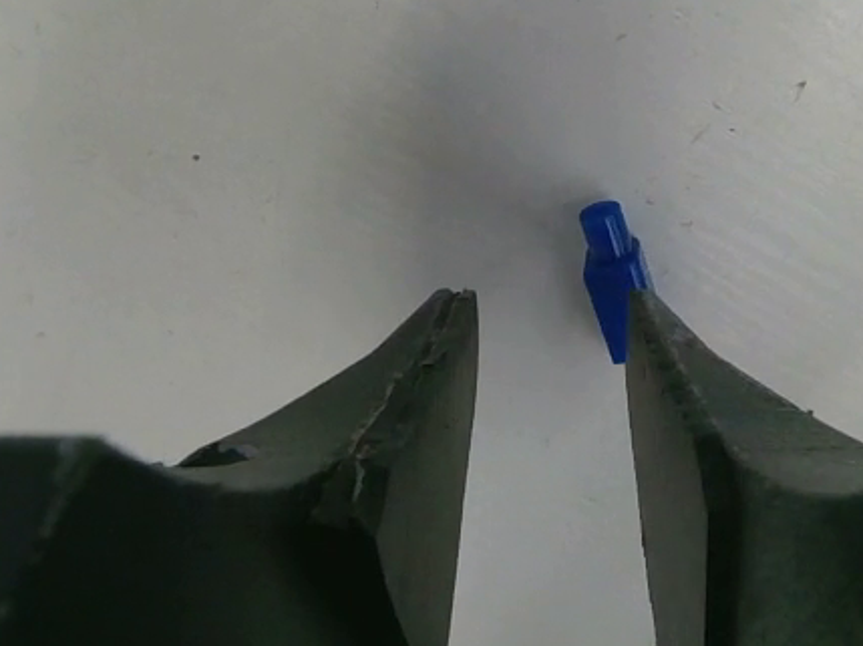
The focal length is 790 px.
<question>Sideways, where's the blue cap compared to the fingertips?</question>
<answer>1.3 cm right</answer>
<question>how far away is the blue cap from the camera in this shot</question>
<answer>16.1 cm</answer>
